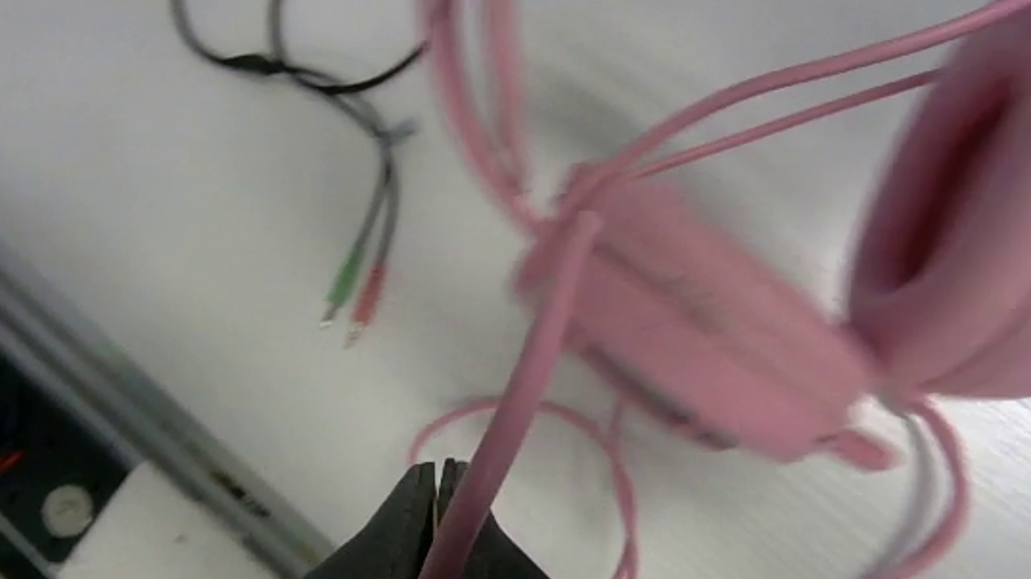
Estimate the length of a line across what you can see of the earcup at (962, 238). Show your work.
Actual span ≈ 9.7 cm
Endpoints: (962, 43), (962, 393)
Span in the image = 393 - 43 = 350 px
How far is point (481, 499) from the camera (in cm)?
11.8
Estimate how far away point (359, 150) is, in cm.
41.3
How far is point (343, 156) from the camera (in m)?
0.415
